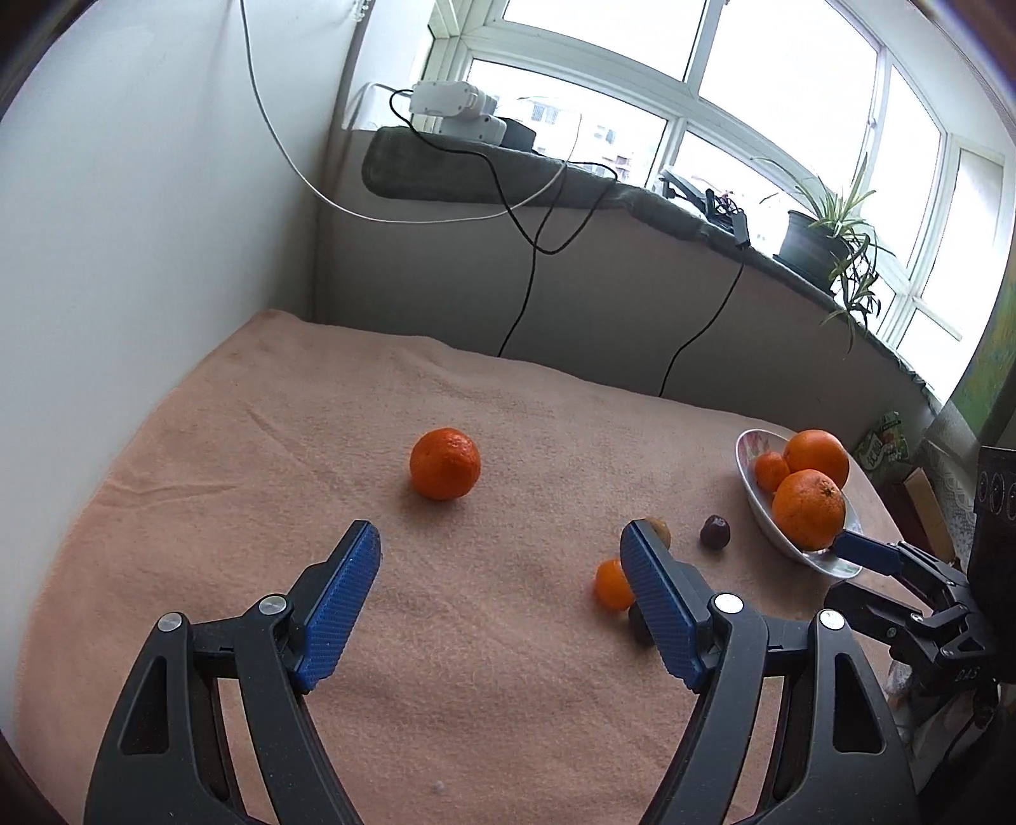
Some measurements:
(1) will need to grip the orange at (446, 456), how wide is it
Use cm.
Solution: 3.9 cm
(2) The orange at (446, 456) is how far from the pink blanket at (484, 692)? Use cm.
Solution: 12.2 cm
